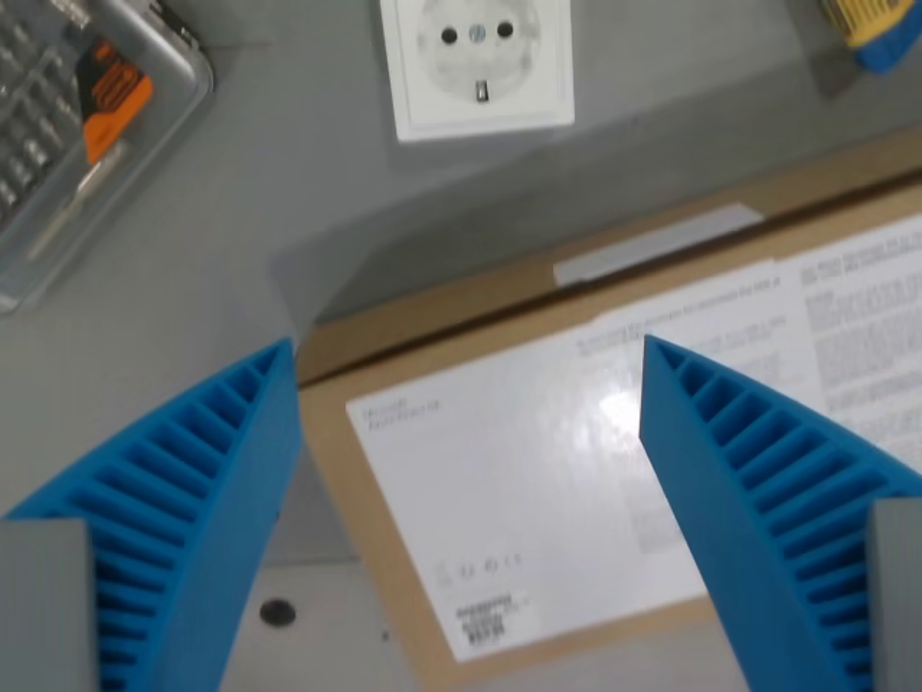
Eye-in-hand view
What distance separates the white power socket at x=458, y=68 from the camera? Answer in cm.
30.0 cm

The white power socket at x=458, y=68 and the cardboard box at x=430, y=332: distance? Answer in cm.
9.2 cm

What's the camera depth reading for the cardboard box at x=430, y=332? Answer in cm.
31.3 cm

